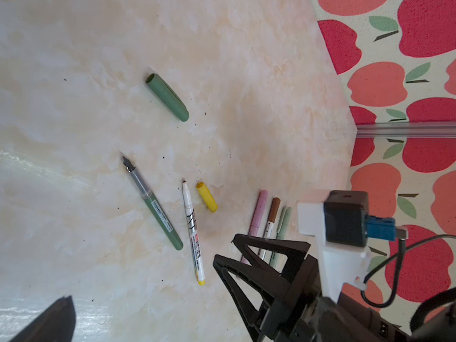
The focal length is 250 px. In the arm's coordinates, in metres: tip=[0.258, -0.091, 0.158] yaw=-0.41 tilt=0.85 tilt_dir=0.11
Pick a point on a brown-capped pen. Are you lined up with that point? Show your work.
Brown-capped pen: at (271, 217)
Going straight down, the gripper lands at: (60, 224)
Gap right in the image ≈ 0.337 m
Gap up in the image ≈ -0.060 m, after correcting for the viewing angle (in raw pixels, the point is above the landing spot)
Image right, in the arm's axes = (cos(yaw), sin(yaw)) = (cos(-0.41), sin(-0.41)) = (0.917, -0.399)
Image up, in the arm's axes = (-sin(yaw), cos(yaw)) = (0.399, 0.917)
Move = gap right × image right + gap up × image up = 0.337 × (0.917, -0.399) + (-0.060) × (0.399, 0.917) = (0.285, -0.189) m
Target = tip + move = (0.258, -0.091) + (0.285, -0.189) = (0.543, -0.280) m
Distance to move = √(0.285² + (-0.189)²) = 0.342 m
Lined up (within 0.02 m)? 0.342 ≥ 0.02, so no
